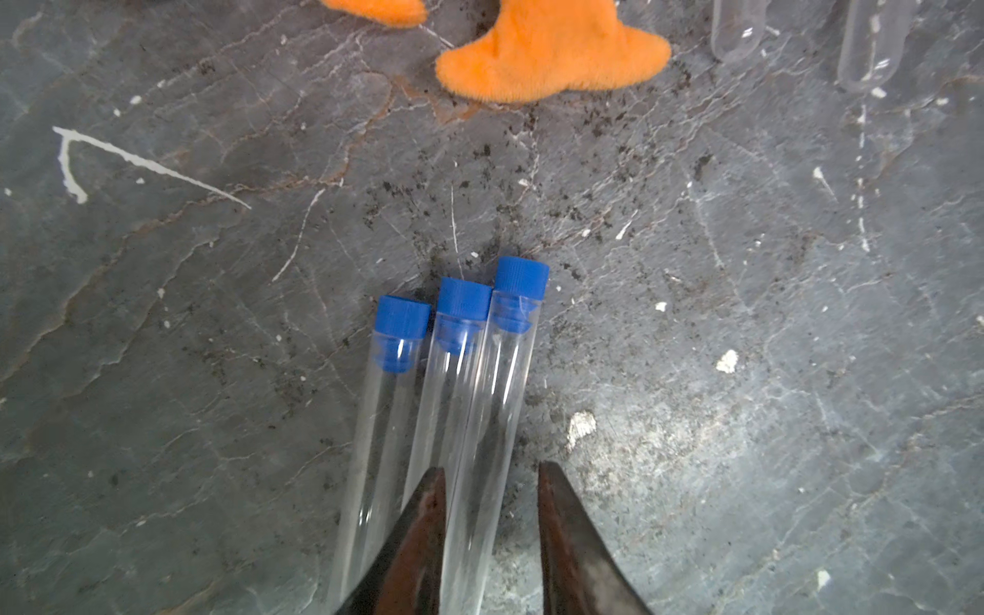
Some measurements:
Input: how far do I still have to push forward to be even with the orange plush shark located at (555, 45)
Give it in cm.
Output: 5.2 cm
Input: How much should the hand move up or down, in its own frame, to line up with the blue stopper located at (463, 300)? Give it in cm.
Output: 4.0 cm up
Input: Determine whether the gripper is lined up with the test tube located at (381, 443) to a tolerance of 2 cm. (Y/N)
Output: N
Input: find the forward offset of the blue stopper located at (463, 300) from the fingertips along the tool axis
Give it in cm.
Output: 2.8 cm
